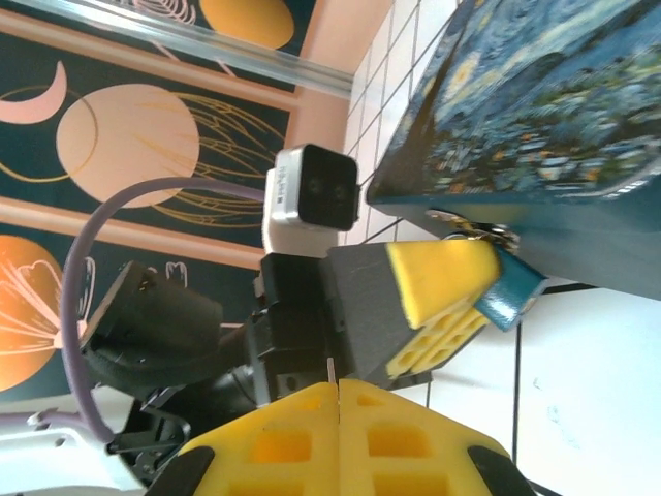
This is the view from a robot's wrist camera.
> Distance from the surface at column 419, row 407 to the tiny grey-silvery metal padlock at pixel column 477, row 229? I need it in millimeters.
Just about 95 millimeters.
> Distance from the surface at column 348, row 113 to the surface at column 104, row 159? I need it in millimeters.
Just about 474 millimeters.
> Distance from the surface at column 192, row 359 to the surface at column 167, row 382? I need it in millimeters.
Just about 18 millimeters.
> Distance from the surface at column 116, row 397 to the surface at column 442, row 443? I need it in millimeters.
Just about 274 millimeters.
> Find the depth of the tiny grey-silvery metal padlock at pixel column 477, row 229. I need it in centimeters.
About 15.4 centimeters from the camera.
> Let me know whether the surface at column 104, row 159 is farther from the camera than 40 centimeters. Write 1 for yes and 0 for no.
1
